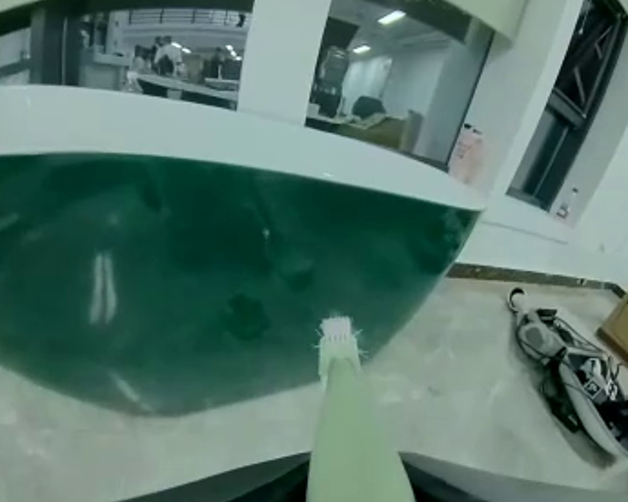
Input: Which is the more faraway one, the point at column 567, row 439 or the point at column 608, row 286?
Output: The point at column 608, row 286
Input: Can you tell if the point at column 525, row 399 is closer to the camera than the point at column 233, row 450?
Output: No
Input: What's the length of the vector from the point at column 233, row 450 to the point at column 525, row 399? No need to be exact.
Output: 89 cm
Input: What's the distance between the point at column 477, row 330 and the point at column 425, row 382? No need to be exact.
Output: 42 cm
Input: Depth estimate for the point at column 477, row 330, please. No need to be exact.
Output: 93 cm
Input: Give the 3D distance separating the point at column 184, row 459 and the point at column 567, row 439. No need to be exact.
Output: 110 cm
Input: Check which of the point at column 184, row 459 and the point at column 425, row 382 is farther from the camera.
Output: The point at column 425, row 382
